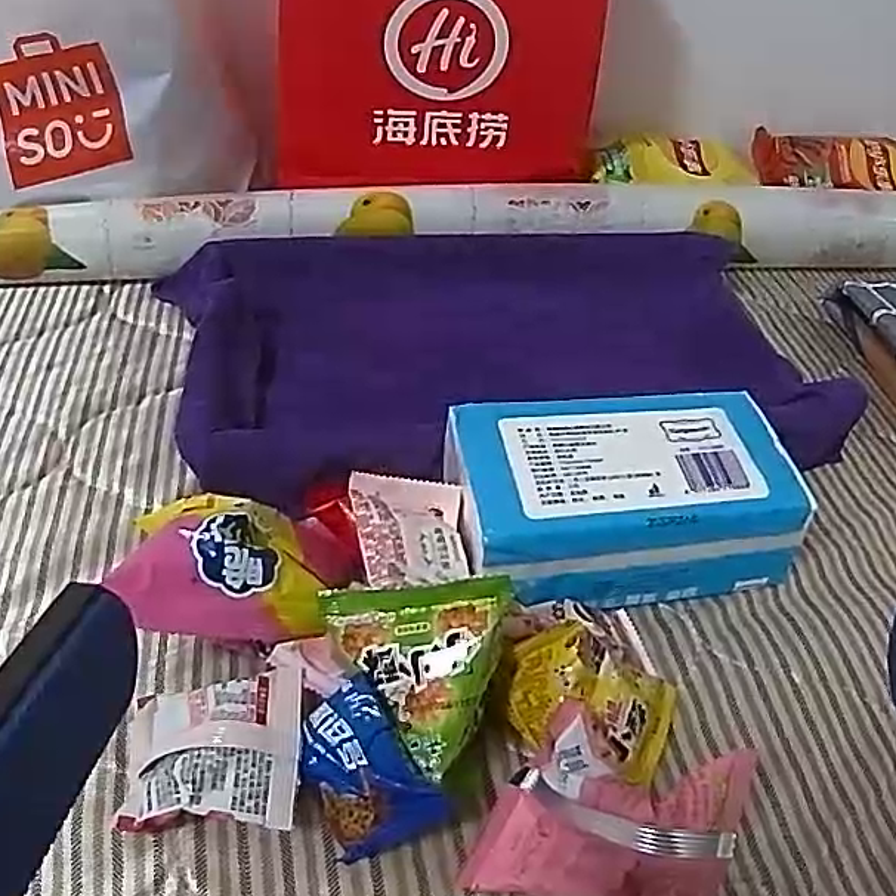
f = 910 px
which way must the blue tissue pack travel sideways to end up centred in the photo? Left
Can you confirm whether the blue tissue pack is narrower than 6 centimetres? No
